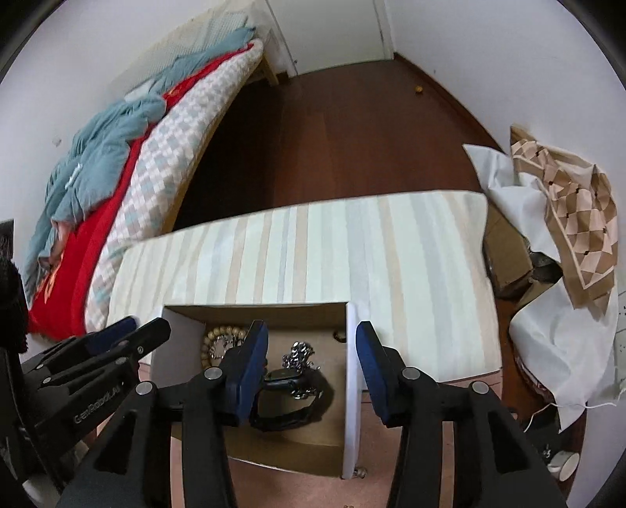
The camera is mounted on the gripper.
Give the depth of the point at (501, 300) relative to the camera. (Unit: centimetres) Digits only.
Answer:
51.1
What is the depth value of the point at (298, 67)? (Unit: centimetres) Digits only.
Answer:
146.4
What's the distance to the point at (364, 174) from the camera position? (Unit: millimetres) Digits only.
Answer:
842
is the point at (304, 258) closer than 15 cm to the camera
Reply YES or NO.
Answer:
NO.
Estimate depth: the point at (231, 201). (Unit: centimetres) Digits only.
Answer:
97.0
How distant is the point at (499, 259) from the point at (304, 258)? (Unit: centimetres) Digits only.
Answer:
52.1
